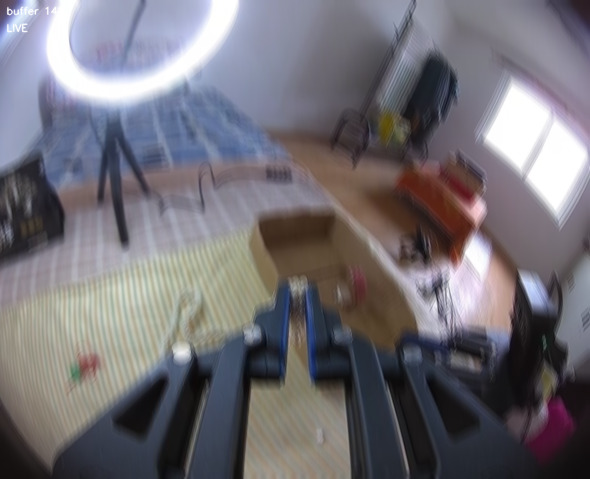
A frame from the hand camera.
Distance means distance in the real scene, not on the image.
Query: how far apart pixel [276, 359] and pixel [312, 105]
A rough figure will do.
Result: around 2.1 m
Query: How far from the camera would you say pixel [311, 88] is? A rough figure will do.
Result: around 1.6 m
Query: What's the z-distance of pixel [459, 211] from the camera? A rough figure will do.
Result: around 1.3 m
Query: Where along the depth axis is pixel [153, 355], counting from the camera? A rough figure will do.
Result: around 0.2 m
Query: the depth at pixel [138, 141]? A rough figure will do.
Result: around 0.5 m
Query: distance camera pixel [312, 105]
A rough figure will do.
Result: around 1.8 m
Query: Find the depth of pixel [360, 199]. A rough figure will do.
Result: around 1.4 m
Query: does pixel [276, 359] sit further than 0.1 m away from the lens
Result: nope
